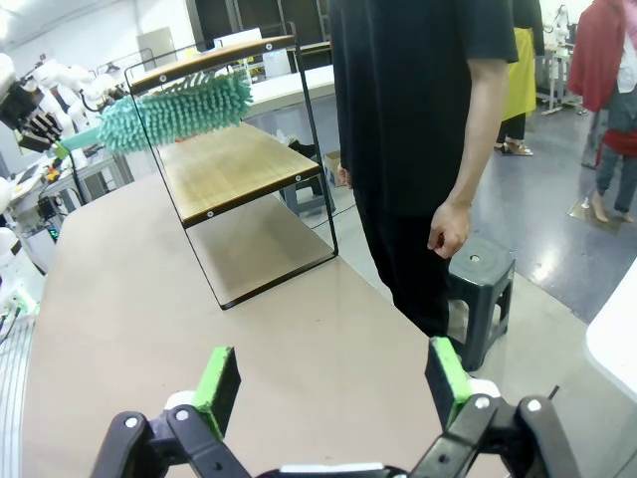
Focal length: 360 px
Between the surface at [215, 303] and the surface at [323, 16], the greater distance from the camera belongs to the surface at [323, 16].
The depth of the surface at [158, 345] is 48.5 centimeters.
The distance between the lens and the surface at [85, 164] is 199.8 centimeters.
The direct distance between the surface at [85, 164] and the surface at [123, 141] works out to 191.8 centimeters.
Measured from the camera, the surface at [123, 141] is 55.7 centimeters away.
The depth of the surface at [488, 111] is 51.2 centimeters.
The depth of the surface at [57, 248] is 82.3 centimeters.
